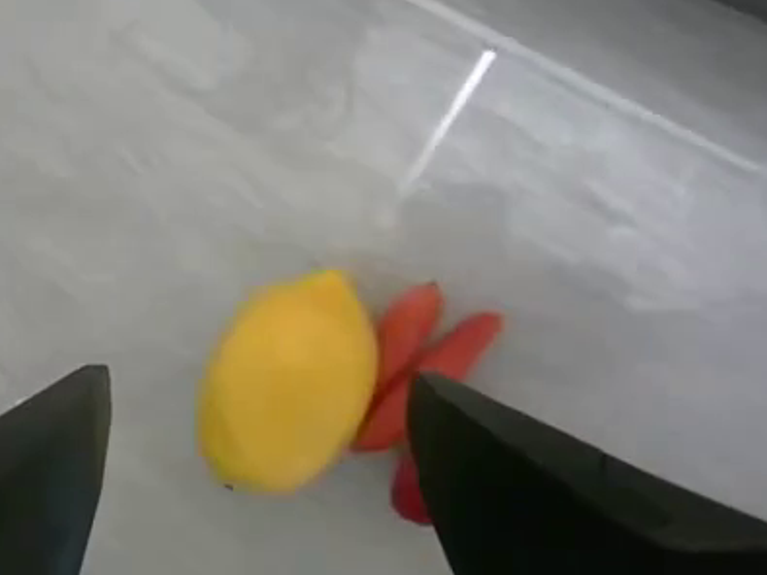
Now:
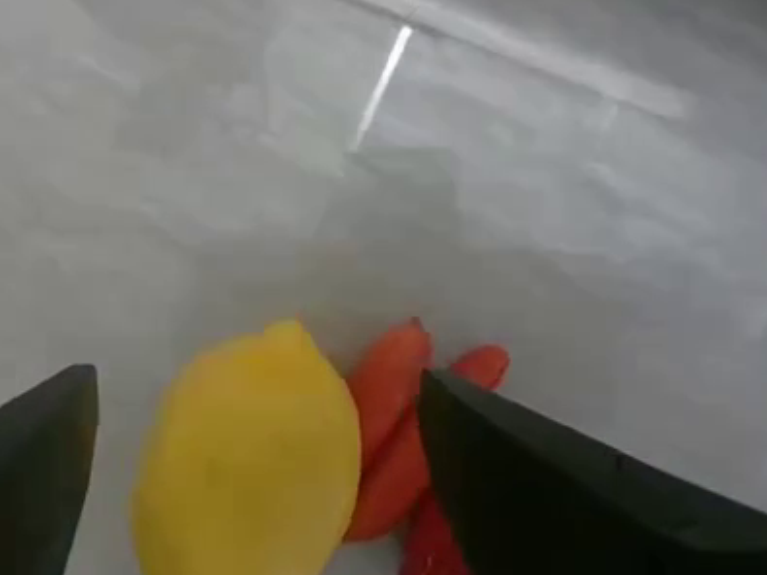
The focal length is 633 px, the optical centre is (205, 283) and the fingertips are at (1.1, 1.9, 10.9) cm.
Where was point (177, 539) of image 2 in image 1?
[230, 412]
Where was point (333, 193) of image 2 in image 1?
[389, 186]
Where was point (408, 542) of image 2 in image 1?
[404, 457]
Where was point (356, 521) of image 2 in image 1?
[360, 436]
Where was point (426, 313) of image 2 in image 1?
[444, 281]
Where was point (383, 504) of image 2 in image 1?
[384, 427]
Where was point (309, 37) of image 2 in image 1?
[401, 61]
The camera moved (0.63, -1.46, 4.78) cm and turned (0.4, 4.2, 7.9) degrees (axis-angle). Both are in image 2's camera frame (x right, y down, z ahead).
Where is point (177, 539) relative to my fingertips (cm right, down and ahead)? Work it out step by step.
Match in image 1: (230, 412)
Lens distortion: small
Corrected for the turn = (230, 412) rotated by (-0.4, -4.2, -7.9) degrees = (202, 415)
Shift in y = 415 − 539 = -124 px
Pixels from centre = 415 − 283 = 132 px
Depth = (focal length × move down − pixels from centre × move ahead) / shift = (633 × (-1.46) − 132 × 4.78) / (-124) = (-924.18 − 630.96) / (-124) = -1555.14 / (-124) = 12.5 cm
Right of the camera = (x − centre x) × depth / focal length = (177 − 205) × 12.5 / 633 = -0.6 cm
Down from the camera = (y − centre y) × depth / focal length = (539 − 283) × 12.5 / 633 = 5.1 cm
Offset = (right, down, depth) − fingertips = (-0.6, 5.1, 12.5) − (1.1, 1.9, 10.9) = (-1.7, 3.2, 1.6) cm
Between the fingers? no
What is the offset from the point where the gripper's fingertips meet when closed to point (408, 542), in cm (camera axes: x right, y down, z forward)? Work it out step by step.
Match in image 1: (404, 457)
Lens distortion: small
Corrected for the turn = (404, 457) rotated by (-0.4, -4.2, -7.9) degrees = (376, 433)
Shift in y = 433 − 542 = -109 px
Pixels from centre = 433 − 283 = 150 px
Depth = (focal length × move down − pixels from centre × move ahead) / shift = (633 × (-1.46) − 150 × 4.78) / (-109) = (-924.18 − 717) / (-109) = -1641.18 / (-109) = 15.1 cm
Right of the camera = (x − centre x) × depth / focal length = (408 − 205) × 15.1 / 633 = 4.8 cm
Down from the camera = (y − centre y) × depth / focal length = (542 − 283) × 15.1 / 633 = 6.2 cm
Offset = (right, down, depth) − fingertips = (4.8, 6.2, 15.1) − (1.1, 1.9, 10.9) = (3.7, 4.3, 4.2) cm
Between the fingers? no
